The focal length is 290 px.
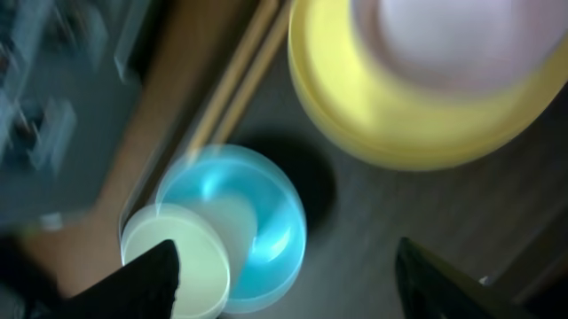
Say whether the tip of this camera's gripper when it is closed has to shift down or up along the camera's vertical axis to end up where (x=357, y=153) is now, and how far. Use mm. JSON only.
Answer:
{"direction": "up", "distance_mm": 38}

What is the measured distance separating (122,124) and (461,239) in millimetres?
309

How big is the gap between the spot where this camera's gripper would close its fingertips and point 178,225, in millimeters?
102

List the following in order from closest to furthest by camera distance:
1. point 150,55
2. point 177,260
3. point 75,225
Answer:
point 177,260 → point 150,55 → point 75,225

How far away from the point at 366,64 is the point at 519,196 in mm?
149

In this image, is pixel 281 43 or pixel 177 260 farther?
pixel 281 43

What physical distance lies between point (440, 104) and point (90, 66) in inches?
10.38

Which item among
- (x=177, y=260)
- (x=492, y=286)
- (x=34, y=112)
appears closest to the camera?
(x=177, y=260)

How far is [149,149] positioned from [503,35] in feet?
0.990

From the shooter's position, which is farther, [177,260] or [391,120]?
[391,120]

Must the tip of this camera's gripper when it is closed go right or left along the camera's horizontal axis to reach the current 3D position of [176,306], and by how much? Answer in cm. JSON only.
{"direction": "left", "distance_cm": 6.5}

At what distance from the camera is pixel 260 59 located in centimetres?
23.7

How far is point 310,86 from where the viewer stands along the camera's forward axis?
0.223 m

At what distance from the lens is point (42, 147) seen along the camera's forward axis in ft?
0.710

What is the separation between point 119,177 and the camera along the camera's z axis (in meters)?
0.288

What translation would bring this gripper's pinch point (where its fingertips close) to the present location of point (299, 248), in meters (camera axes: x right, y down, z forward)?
(0.015, 0.038, 0.137)

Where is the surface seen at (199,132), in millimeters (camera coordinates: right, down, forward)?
(-73, -23, 257)

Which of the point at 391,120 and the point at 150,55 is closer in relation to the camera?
the point at 391,120

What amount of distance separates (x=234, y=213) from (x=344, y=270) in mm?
108

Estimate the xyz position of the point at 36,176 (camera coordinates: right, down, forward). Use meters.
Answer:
(-0.191, 0.015, 0.223)

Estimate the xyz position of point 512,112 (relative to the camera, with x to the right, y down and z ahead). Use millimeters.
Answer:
(159, -31, 196)

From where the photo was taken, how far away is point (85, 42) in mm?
205

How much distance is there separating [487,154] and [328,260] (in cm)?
14.8

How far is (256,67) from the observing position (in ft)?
0.782

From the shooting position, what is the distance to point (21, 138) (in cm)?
19.9

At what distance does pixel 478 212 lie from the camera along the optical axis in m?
0.217

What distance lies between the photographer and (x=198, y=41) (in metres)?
0.251
